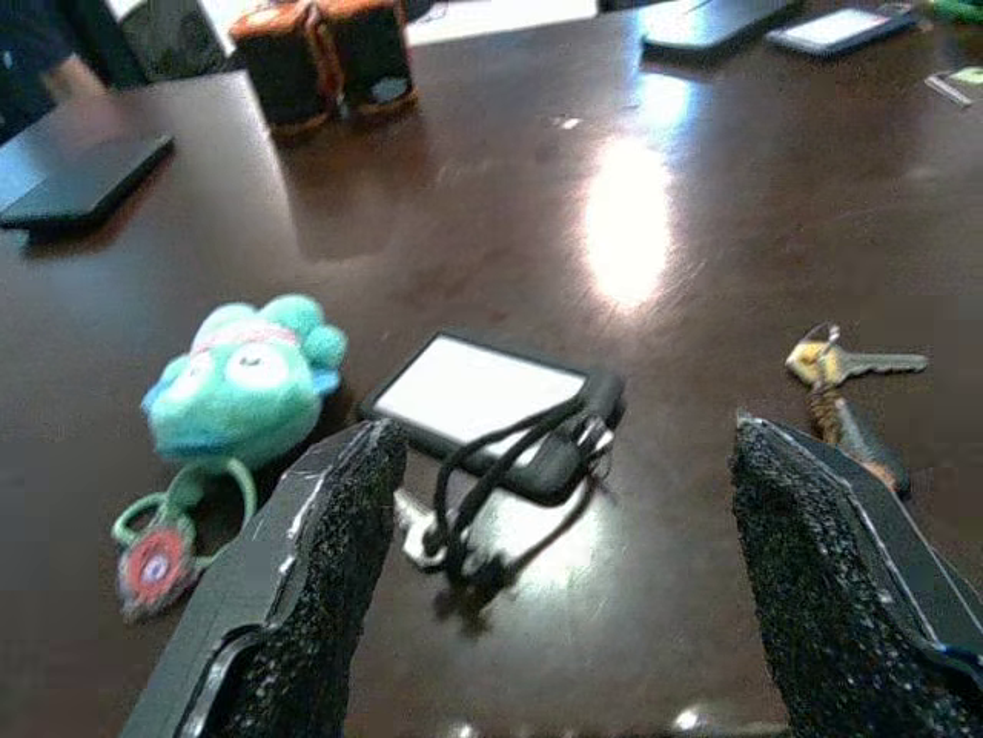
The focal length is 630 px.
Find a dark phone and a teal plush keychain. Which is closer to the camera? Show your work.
Dark phone: at (80, 196), depth ≈ 48.7 cm
Teal plush keychain: at (237, 400), depth ≈ 23.7 cm
Compare the depths: 23.7 < 48.7
Answer: teal plush keychain
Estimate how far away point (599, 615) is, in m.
0.20
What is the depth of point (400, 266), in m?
0.37
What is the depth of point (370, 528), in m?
0.10
